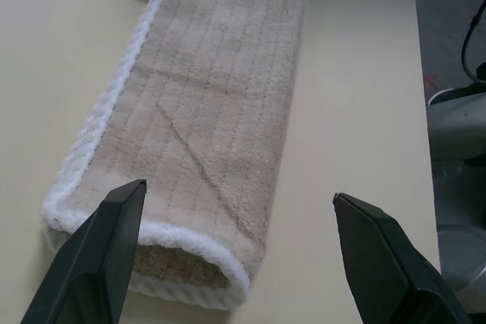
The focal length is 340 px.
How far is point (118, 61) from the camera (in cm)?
23.2
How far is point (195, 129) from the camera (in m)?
0.197
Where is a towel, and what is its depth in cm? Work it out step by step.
Pixel: (188, 118)
Edge pixels: (92, 113), (282, 145)
Apparent span = sqrt((282 - 92)**2 + (145 - 113)**2) = 193 px
Physical span ~ 11.4 cm
Distance = focal length * physical span / apparent span = 340 * 11.4 / 193 = 20.1 cm
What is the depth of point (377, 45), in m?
0.250
